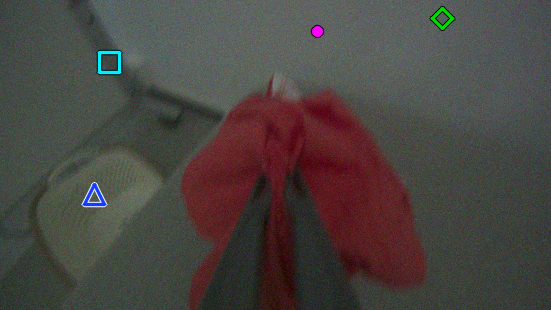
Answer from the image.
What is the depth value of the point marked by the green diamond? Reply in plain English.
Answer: Roughly 29.3 cm from the viewpoint.
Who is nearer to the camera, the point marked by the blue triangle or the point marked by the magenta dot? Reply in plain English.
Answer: Pretty sure it's the point marked by the magenta dot.
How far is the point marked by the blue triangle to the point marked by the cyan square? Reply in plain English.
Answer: They're about 38.9 cm apart.
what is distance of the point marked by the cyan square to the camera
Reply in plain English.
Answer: About 59.3 cm from the camera.
